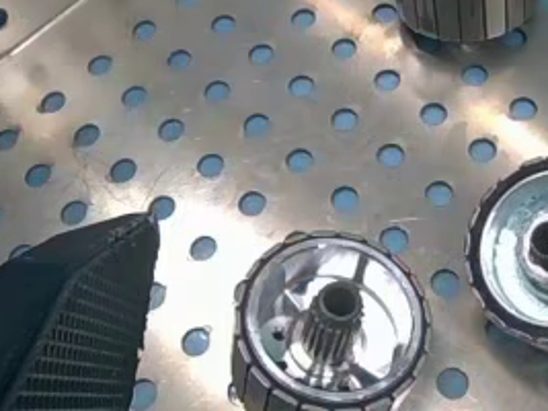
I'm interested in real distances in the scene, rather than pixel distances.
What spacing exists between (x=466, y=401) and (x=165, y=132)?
0.332 ft

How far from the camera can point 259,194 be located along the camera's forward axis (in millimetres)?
205

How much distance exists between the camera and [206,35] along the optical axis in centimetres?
22.7

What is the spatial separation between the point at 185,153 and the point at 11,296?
0.139 meters

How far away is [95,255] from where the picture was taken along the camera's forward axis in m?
0.084

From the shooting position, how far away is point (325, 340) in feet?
0.515

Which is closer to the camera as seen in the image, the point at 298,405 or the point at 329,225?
the point at 298,405

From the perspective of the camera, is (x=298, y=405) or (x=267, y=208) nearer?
(x=298, y=405)

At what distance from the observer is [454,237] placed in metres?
0.192

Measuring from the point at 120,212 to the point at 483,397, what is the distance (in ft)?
0.320

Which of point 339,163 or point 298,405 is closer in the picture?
point 298,405

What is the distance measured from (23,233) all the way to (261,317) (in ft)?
0.251

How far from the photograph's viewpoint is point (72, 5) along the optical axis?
23.7cm

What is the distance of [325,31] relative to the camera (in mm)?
222

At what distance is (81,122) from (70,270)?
0.483 ft

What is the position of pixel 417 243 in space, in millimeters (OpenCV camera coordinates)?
(34, 9, 193)

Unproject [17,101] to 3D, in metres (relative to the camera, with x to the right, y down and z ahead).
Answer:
(-0.069, -0.029, 0.225)

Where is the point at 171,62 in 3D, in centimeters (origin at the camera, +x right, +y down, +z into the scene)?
(-2.8, -4.0, 22.5)

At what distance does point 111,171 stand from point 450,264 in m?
0.089

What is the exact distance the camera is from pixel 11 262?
0.249 ft

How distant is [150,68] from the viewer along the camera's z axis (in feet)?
0.737
